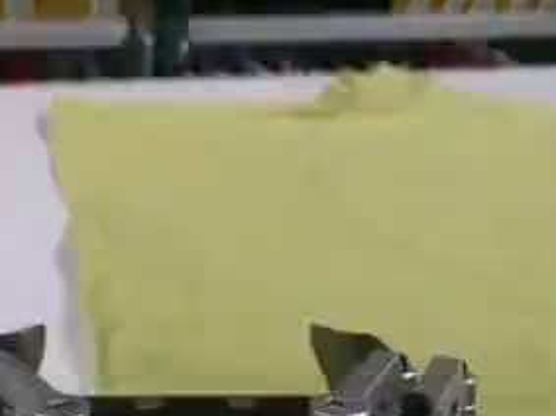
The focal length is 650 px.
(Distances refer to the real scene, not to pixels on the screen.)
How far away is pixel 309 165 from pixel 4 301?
276 mm

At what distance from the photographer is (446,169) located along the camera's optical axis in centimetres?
56.4

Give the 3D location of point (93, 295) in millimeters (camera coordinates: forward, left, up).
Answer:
(346, 101, -48)

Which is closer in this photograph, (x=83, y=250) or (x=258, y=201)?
(x=83, y=250)

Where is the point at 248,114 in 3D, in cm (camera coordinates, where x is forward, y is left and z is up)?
(60.9, 2.9, 8.7)

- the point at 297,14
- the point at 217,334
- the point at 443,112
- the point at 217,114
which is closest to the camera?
the point at 217,334

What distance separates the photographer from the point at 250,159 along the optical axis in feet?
1.726

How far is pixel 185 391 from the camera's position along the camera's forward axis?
0.975 ft

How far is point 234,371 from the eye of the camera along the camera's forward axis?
31.5 cm

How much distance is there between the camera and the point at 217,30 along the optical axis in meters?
1.164

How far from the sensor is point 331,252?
0.425m

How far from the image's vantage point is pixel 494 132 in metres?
0.648

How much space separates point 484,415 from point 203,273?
158mm

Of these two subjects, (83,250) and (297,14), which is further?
(297,14)

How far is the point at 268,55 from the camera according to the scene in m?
1.434

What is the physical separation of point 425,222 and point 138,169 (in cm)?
20.8

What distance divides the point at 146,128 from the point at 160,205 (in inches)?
5.14

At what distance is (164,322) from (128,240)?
0.263 feet

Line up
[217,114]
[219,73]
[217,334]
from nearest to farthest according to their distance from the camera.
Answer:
[217,334], [217,114], [219,73]

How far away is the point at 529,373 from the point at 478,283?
7.7cm

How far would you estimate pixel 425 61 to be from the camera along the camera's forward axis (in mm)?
1540

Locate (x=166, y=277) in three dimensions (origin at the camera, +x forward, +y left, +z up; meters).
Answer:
(0.372, 0.065, -0.040)

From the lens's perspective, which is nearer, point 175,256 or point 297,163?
point 175,256
